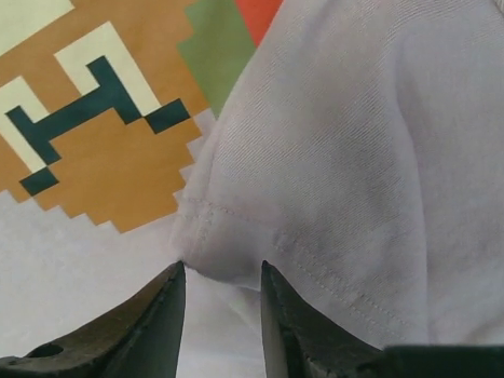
Before grasping the graphic near (70, 82), should you move the gripper right?
Options: No | Yes
Answer: No
How far in the gripper's pointing direction does the graphic near (70, 82) lie beyond the fingertips?
Options: 3.3 cm | 9.8 cm | 5.7 cm
Answer: 3.3 cm
